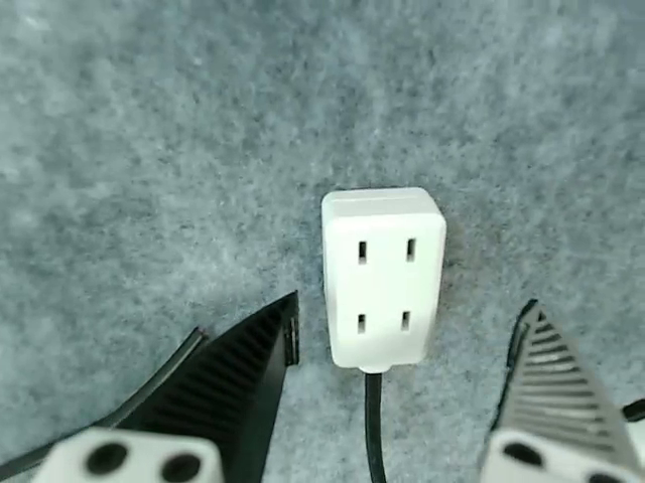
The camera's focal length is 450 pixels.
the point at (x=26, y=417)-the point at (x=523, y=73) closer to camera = the point at (x=523, y=73)
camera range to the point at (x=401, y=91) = 11.1 centimetres
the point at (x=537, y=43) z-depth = 10.8 centimetres
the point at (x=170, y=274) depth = 13.0 centimetres
